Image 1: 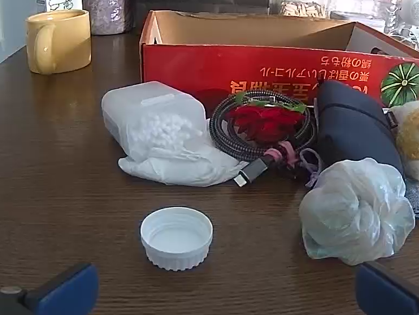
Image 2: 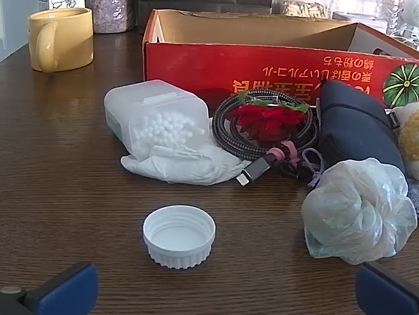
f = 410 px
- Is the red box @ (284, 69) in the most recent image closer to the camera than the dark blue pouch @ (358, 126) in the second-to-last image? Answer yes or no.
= no
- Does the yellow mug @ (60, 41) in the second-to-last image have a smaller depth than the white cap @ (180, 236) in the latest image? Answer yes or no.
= no
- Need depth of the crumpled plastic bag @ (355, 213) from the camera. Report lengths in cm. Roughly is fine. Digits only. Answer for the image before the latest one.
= 21
